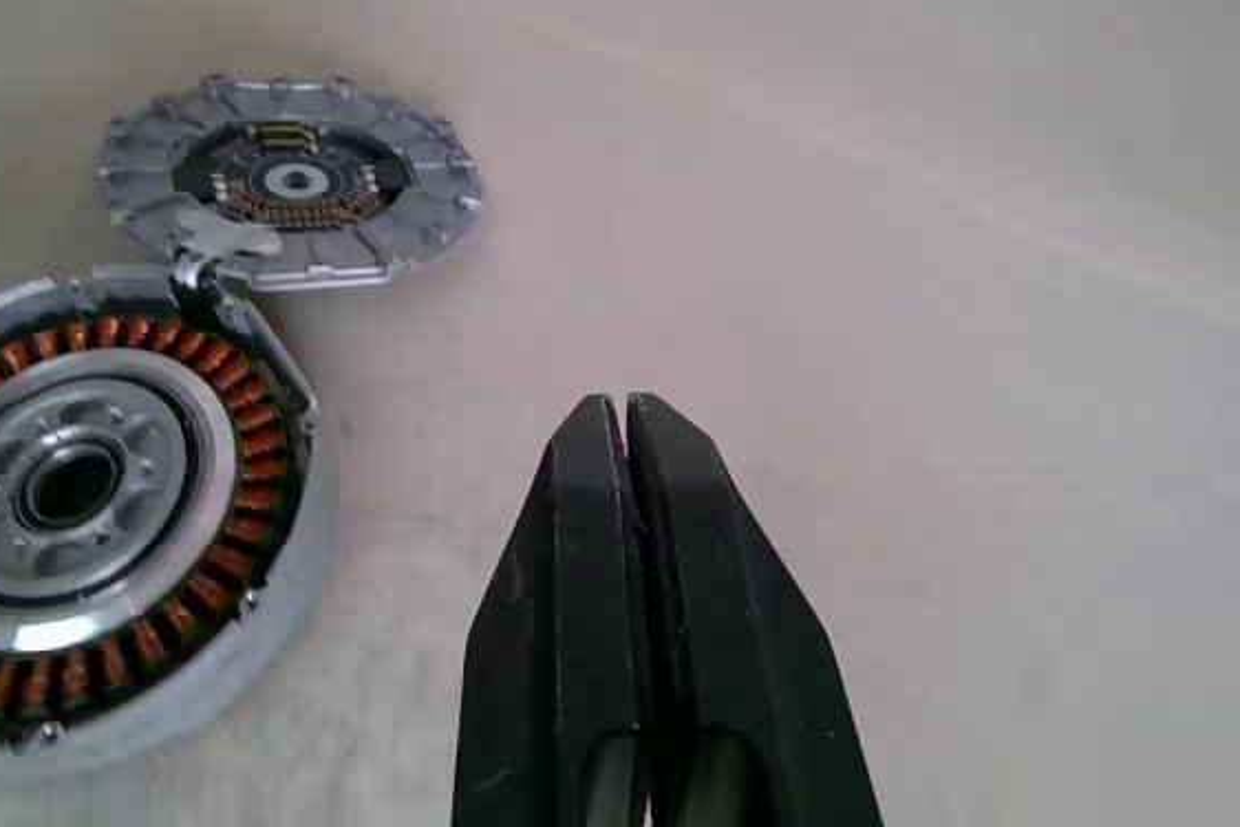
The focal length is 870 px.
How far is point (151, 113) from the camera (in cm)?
21.5
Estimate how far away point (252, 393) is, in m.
0.168
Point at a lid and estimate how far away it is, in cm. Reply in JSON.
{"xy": [292, 186], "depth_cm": 21.3}
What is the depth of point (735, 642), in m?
0.065
